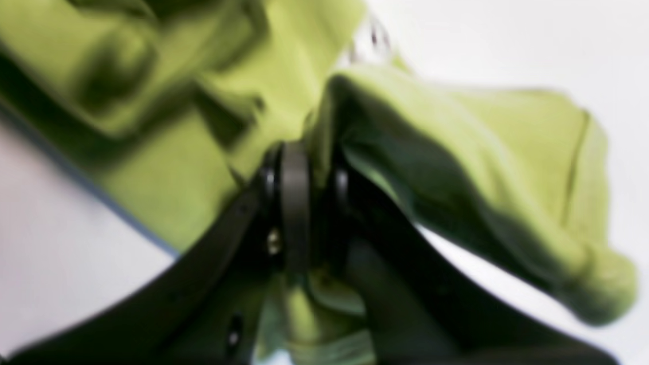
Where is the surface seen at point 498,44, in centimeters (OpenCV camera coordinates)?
(11.0, -8.7, 20.4)

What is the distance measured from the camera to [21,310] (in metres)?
0.16

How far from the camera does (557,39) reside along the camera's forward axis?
0.22 metres

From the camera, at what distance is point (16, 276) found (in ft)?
0.51

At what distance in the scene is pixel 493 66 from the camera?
205mm

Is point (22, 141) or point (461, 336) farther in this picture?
point (22, 141)

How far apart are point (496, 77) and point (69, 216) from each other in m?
0.26

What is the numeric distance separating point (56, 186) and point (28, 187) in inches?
0.50

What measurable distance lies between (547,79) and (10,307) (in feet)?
1.14

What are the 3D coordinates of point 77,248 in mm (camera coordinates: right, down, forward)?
(-130, 35, 159)

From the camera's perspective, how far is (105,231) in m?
0.16

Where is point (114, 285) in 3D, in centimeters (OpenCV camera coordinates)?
(-11.4, 5.6, 16.5)

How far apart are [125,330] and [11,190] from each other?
6.41 inches

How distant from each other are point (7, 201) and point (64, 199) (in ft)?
0.09

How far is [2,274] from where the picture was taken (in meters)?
0.15

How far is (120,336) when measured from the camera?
4.5 cm

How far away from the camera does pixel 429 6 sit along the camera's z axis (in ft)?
0.61

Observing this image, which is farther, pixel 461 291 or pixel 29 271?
pixel 29 271

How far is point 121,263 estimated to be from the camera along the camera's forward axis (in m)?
0.17

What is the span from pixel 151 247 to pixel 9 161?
0.08 meters
